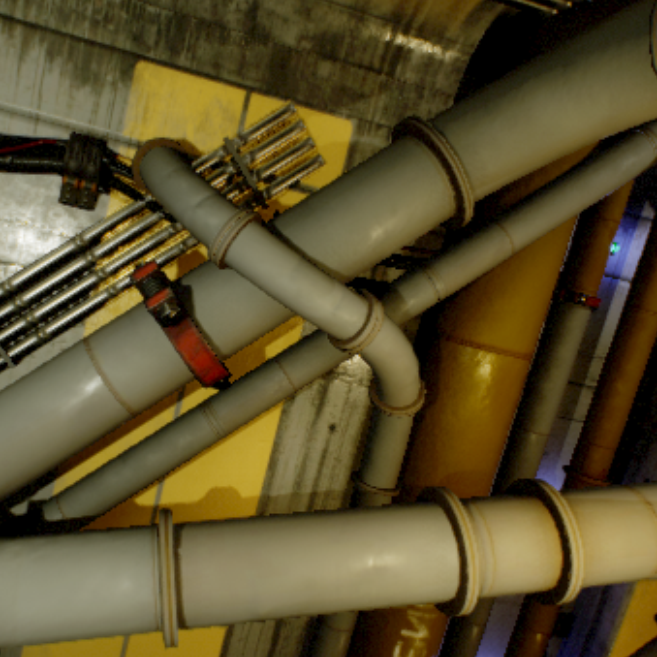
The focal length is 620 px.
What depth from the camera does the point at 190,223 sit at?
2.97m

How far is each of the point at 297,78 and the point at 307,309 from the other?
154 cm

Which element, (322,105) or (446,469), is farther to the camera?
(446,469)

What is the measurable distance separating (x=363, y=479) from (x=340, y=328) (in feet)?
4.42

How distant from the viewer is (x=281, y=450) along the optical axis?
13.2 ft

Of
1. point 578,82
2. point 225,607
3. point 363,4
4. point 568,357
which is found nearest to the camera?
point 225,607

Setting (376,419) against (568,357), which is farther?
(568,357)

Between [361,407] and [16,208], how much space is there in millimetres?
2442

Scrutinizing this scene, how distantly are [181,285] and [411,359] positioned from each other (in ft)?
4.23

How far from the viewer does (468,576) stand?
2.99 metres

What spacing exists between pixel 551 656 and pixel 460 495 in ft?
7.80

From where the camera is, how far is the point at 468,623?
184 inches

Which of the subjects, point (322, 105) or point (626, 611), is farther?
point (626, 611)

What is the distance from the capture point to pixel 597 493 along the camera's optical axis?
3.47 m

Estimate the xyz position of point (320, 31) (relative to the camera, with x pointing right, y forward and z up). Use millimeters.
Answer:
(-74, 3667, 1688)

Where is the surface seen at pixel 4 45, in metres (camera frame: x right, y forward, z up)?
(-1.77, 3.25, 1.54)

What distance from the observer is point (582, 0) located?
3157 millimetres

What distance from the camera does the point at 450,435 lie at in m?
4.06

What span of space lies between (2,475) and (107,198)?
1.65m

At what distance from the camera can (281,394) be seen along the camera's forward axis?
11.7 ft

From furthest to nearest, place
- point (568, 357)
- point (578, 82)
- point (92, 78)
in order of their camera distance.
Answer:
point (568, 357) > point (92, 78) > point (578, 82)

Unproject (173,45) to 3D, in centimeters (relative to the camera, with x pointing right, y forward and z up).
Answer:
(-89, 349, 158)

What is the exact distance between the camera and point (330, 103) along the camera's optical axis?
12.4 ft
